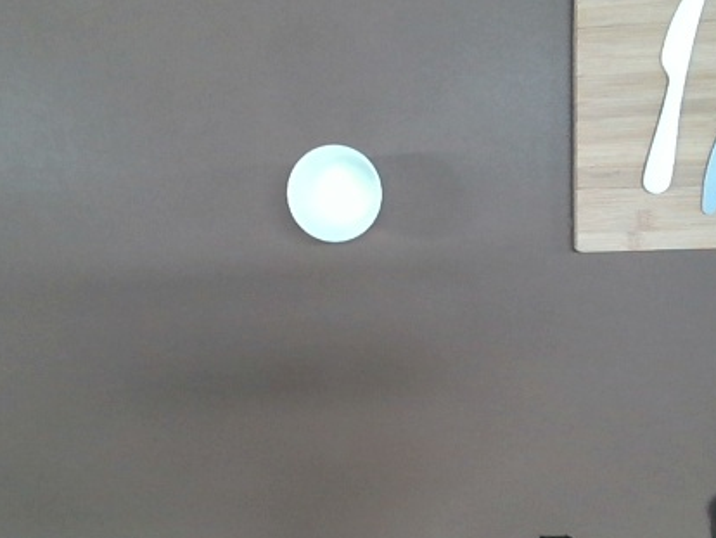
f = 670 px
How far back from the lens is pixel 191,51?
About 62.2 centimeters from the camera.
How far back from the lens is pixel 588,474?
About 62.1 centimeters from the camera.
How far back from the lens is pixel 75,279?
About 67.2 centimeters from the camera.
